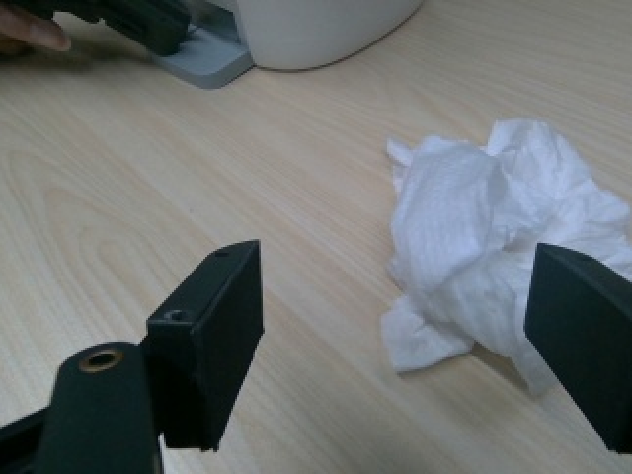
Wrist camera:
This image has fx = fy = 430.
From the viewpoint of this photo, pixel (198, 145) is 23.8 centimeters away.
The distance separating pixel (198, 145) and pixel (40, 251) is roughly 9.0 centimeters.
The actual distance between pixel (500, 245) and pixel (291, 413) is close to 8.9 centimeters.
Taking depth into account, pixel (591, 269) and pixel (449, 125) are 16.9 centimeters apart.
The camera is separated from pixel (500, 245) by 13.3 centimeters.
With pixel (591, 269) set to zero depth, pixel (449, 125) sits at 15.3 centimeters.
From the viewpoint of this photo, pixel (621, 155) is 20.8 centimeters away.
